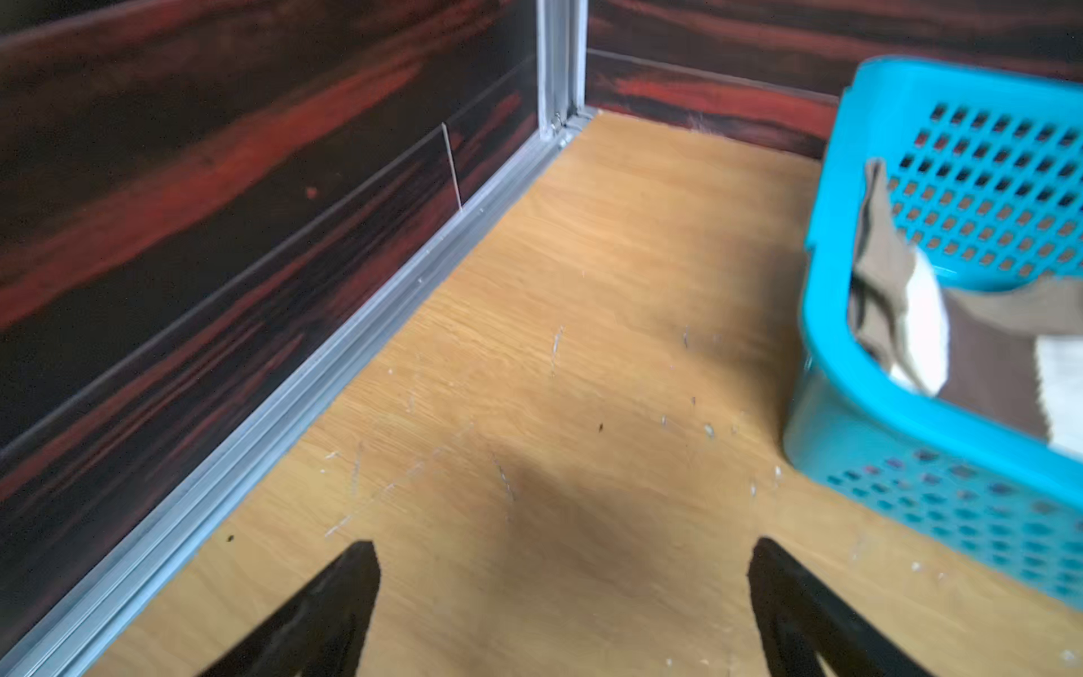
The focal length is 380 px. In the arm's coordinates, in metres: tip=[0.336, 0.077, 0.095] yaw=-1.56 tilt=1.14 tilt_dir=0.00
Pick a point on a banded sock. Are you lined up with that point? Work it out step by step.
Banded sock: pixel (991, 362)
Where the gripper would land if it went straight down: (546, 599)
Error right in the image ≈ 0.236 m
Error up in the image ≈ 0.095 m
Image right, in the arm's axes = (cos(yaw), sin(yaw)) = (cos(-1.56), sin(-1.56)) = (0.011, -1.000)
Image up, in the arm's axes = (-sin(yaw), cos(yaw)) = (1.000, 0.011)
Move = error right * image right + error up * image up = 0.236 * (0.011, -1.000) + 0.095 * (1.000, 0.011) = (0.098, -0.235) m
New position = tip + move = (0.336, 0.077) + (0.098, -0.235) = (0.434, -0.158) m
Distance to move = sqrt(0.098^2 + (-0.235)^2) = 0.255 m
Lined up (within 0.02 m)? 0.255 >= 0.02, so no
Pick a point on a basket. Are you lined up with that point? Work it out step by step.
Basket: pixel (822, 263)
Where the gripper would land if it went straight down: (546, 599)
Error right in the image ≈ 0.099 m
Error up in the image ≈ 0.086 m
Image right, in the arm's axes = (cos(yaw), sin(yaw)) = (cos(-1.56), sin(-1.56)) = (0.011, -1.000)
Image up, in the arm's axes = (-sin(yaw), cos(yaw)) = (1.000, 0.011)
Move = error right * image right + error up * image up = 0.099 * (0.011, -1.000) + 0.086 * (1.000, 0.011) = (0.087, -0.098) m
New position = tip + move = (0.336, 0.077) + (0.087, -0.098) = (0.423, -0.021) m
Distance to move = sqrt(0.087^2 + (-0.098)^2) = 0.131 m
Lined up (within 0.02 m)? 0.131 >= 0.02, so no
